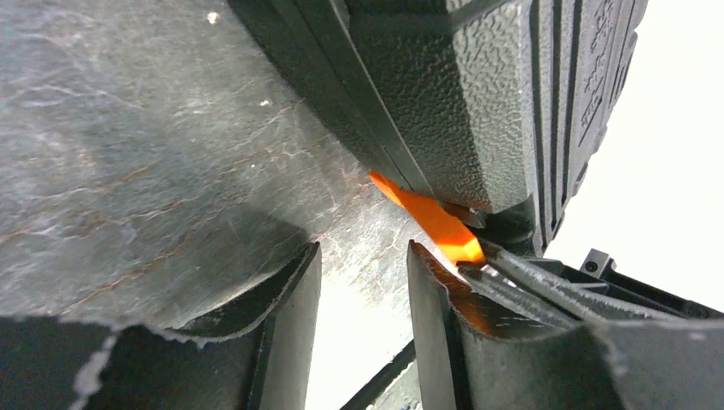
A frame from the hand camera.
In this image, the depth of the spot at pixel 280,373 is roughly eighty-two millimetres.
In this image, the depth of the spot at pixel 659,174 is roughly five hundred forty-four millimetres.
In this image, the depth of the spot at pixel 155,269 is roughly ninety-nine millimetres.
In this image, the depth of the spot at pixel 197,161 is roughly ninety-seven millimetres.
